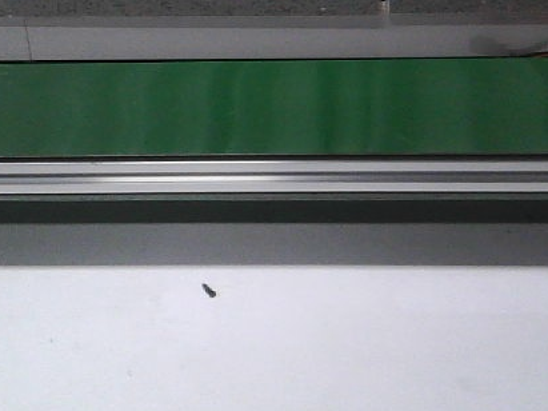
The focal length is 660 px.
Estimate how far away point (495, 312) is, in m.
0.343
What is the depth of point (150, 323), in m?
0.340
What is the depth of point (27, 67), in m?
0.488
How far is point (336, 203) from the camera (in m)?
0.441
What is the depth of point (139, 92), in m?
0.446
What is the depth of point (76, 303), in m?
0.356
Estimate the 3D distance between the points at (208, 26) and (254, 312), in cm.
39.8
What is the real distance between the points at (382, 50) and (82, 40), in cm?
31.5
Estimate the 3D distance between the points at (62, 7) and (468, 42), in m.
0.415
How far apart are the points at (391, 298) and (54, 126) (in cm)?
22.3
